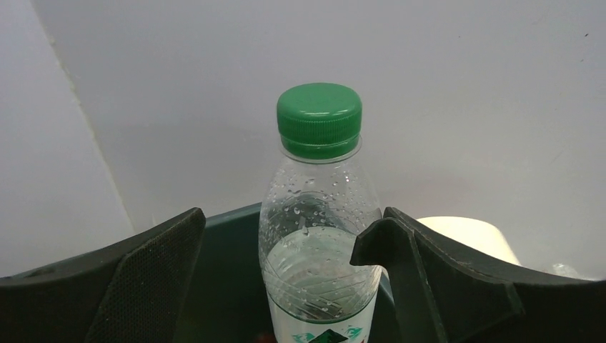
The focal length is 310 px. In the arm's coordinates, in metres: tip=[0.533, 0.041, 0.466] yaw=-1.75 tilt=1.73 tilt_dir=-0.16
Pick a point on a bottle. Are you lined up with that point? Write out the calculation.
Bottle: pixel (321, 207)
Spot straight below the gripper: (290, 213)
Offset right in the picture: about 0.011 m
Offset up in the picture: about -0.014 m
Picture right, in the arm's axes = (cos(yaw), sin(yaw)) = (cos(-1.75), sin(-1.75)) = (-0.178, -0.984)
Picture up, in the arm's axes = (-sin(yaw), cos(yaw)) = (0.984, -0.178)
Move = offset right * picture right + offset up * picture up = 0.011 * (-0.178, -0.984) + (-0.014) * (0.984, -0.178) = (-0.016, -0.008) m
Goal = tip + move = (0.533, 0.041) + (-0.016, -0.008) = (0.517, 0.033) m
Length of the move = sqrt((-0.016)^2 + (-0.008)^2) = 0.018 m
Lined up (within 0.02 m)? 0.018 < 0.02, so yes
